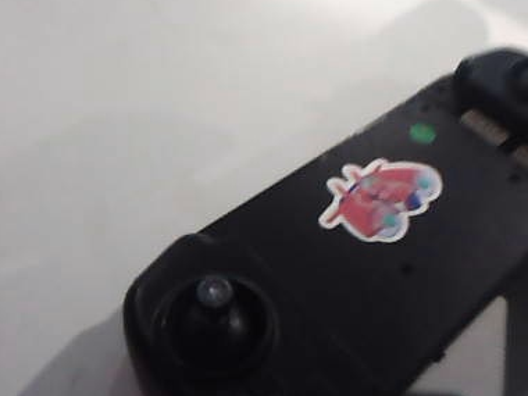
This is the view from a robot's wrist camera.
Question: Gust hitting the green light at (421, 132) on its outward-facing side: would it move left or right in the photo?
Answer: left

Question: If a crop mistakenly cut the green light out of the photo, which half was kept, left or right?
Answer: left

